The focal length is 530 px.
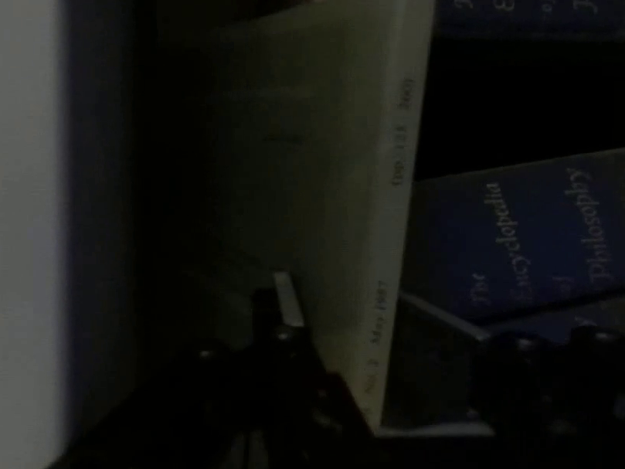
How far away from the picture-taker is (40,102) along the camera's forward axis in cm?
8.2

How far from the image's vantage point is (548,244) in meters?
0.181

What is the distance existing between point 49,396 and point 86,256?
25 millimetres

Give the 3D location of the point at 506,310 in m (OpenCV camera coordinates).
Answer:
(0.060, 0.024, 0.177)

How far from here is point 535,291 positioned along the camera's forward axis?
0.178 metres

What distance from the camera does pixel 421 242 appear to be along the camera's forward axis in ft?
0.559

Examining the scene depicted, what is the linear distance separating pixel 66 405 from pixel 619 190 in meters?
0.182

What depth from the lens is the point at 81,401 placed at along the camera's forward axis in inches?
3.50

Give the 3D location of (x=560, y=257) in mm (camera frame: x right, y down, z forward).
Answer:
(78, 8, 181)

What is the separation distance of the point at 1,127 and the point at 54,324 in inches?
1.32

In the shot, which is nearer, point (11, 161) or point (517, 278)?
point (11, 161)

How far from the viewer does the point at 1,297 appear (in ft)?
0.266

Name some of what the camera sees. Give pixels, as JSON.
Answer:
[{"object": "single paper book", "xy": [336, 169]}]

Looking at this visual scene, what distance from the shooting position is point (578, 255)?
183mm

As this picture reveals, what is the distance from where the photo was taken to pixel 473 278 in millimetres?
173

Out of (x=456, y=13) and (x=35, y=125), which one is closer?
(x=35, y=125)
